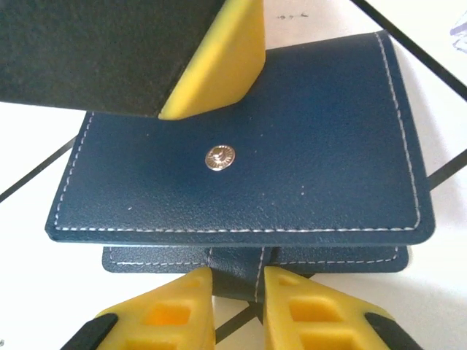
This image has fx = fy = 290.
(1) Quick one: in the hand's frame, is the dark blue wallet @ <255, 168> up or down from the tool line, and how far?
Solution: up by 0.039 metres
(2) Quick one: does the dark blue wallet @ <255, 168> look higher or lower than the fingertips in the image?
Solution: higher
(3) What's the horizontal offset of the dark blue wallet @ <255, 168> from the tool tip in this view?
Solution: right by 0.004 metres
